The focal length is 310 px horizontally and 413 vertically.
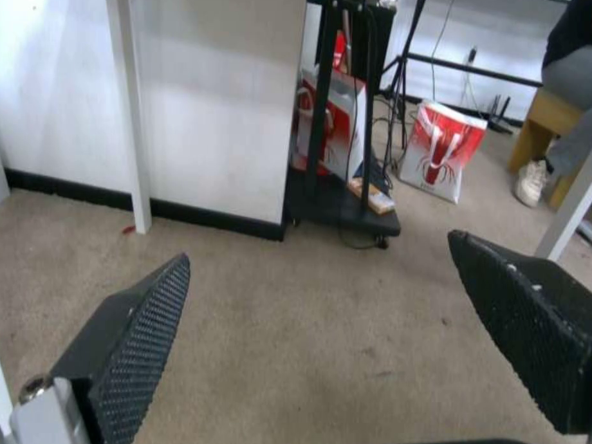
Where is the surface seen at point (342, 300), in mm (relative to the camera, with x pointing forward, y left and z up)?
(898, -136, -172)

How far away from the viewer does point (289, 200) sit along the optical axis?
1087mm

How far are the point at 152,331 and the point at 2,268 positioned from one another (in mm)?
993

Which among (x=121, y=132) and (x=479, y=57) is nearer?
(x=121, y=132)

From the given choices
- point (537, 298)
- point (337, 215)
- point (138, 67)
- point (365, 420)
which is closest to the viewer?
point (537, 298)

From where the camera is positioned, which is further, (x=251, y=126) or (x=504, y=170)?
(x=504, y=170)

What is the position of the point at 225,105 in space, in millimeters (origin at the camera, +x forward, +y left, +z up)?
(881, 198, 245)

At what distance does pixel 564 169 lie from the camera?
1536mm

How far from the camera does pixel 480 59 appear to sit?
2701mm

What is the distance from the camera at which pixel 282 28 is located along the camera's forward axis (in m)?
0.799

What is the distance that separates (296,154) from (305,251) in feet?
1.108

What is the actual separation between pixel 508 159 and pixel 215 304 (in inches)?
86.36

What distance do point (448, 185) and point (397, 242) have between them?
490 mm

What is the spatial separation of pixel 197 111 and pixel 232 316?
44.7 centimetres

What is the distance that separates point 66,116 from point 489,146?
8.288ft

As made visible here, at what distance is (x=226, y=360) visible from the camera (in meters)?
0.700

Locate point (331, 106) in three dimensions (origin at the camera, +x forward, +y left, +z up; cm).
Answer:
(105.5, -12.3, 29.1)

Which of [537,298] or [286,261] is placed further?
[286,261]

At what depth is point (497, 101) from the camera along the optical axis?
2.768 meters

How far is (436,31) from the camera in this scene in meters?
2.626

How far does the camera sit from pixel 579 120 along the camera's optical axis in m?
1.491

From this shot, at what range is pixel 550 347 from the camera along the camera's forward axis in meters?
0.072

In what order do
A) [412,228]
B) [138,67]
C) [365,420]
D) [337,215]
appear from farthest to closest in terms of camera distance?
1. [412,228]
2. [337,215]
3. [138,67]
4. [365,420]
